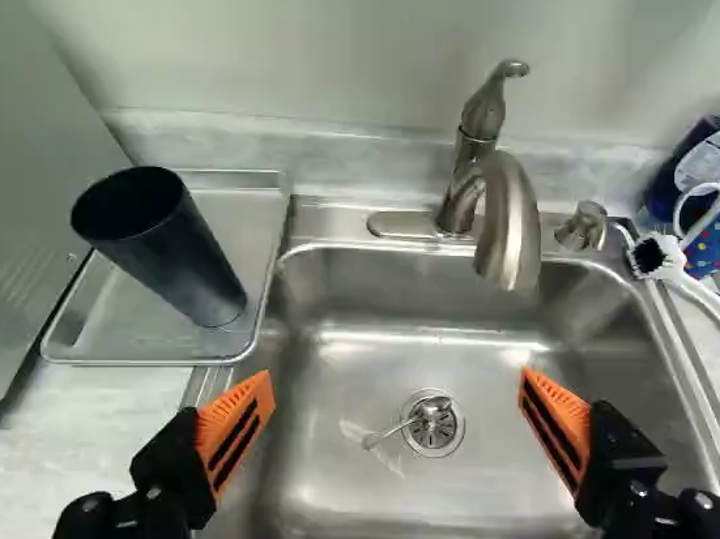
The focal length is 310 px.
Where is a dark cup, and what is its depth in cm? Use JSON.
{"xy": [137, 214], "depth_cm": 29.2}
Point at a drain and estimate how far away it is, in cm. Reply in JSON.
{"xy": [434, 439], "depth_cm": 53.1}
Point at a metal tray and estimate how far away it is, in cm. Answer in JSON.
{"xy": [111, 321], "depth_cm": 37.4}
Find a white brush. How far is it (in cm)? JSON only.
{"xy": [657, 259], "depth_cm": 42.7}
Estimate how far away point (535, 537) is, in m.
0.45
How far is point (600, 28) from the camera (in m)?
0.35
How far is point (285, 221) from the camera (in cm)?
45.5
